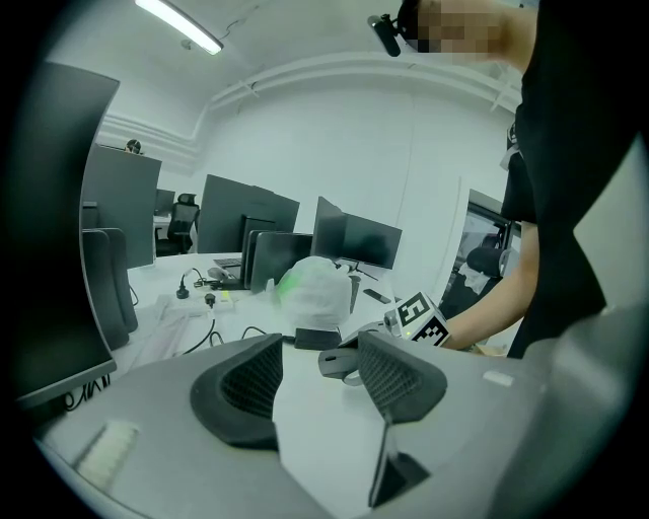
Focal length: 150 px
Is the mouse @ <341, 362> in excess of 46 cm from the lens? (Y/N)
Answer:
N.
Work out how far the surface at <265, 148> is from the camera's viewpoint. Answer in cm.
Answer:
171.2 cm, roughly.
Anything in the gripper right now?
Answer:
No, nothing that I can see
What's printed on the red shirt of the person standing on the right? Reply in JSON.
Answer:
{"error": "the shirt is black, not red", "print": null}
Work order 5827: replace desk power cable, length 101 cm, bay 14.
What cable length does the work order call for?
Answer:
The work order calls for a 101 cm cable.
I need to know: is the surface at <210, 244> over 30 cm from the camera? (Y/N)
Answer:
Y.
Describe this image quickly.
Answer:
A wrist-camera view of a white office desk with monitors, cables and a white plastic bag, with a person standing at the right and the gripper's dark fingers in front.
